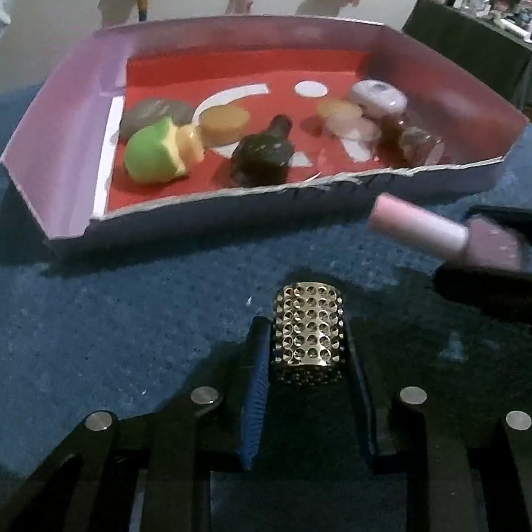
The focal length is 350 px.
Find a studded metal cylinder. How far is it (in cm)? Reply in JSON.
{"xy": [308, 325], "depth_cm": 11.3}
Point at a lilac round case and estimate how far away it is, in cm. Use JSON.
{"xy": [377, 98], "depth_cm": 28.4}
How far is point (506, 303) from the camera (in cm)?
11.3
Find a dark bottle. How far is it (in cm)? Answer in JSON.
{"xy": [264, 149], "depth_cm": 20.6}
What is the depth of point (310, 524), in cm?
9.7
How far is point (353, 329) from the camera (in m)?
0.11
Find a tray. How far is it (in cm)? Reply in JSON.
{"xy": [70, 126], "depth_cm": 20.5}
